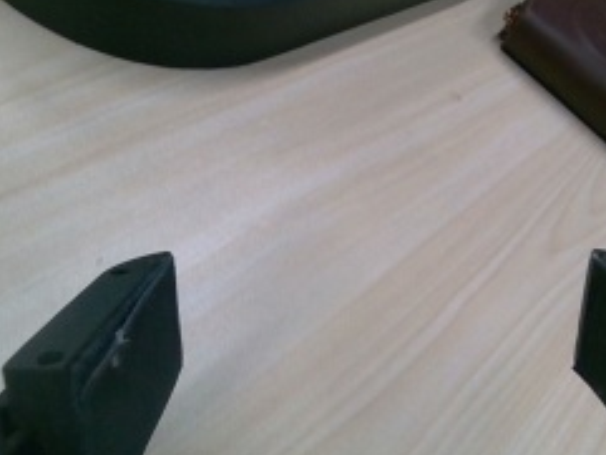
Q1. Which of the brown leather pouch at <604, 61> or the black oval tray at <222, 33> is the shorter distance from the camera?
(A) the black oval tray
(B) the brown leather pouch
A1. (A)

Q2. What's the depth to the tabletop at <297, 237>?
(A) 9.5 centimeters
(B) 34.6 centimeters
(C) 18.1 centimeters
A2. (C)

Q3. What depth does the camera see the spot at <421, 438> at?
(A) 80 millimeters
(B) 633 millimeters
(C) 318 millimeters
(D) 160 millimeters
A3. (D)

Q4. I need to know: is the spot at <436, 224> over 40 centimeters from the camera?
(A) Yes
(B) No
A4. (B)

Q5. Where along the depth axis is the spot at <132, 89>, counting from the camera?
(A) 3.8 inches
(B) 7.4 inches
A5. (B)

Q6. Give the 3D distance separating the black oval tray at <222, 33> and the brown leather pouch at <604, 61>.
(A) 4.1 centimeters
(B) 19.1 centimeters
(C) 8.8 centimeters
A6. (B)

